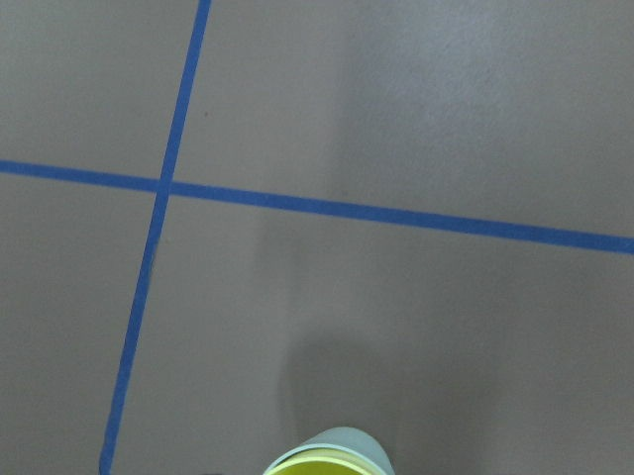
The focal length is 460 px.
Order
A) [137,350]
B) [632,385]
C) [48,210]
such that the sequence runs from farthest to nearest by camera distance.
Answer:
[48,210]
[137,350]
[632,385]

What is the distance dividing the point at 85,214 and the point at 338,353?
0.231 meters

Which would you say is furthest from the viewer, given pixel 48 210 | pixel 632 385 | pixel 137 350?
pixel 48 210

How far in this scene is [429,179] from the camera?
1.093ft

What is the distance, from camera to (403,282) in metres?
0.323

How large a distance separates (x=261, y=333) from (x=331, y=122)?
16.8 cm

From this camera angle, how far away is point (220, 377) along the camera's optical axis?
33.2 cm

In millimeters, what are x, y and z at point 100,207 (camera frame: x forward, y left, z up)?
(368, 175, 23)

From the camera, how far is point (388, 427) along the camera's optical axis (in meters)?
0.310

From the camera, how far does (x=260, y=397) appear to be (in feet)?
1.069

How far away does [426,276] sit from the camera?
32.2 cm

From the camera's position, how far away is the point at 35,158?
1.268ft

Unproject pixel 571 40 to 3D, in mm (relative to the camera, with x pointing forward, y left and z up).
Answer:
(335, -187, 144)

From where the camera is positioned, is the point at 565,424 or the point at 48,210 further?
the point at 48,210

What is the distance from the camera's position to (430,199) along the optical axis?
0.331 m

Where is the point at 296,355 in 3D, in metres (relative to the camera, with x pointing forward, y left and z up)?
(0.327, 0.015, -0.086)

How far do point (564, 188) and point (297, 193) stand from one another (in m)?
0.189

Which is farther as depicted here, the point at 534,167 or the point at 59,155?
the point at 59,155

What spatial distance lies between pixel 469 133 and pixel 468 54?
62mm

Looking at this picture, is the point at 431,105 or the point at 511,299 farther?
the point at 431,105

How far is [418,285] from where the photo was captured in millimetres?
322

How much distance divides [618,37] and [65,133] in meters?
0.439

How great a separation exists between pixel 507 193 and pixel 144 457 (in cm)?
32.3
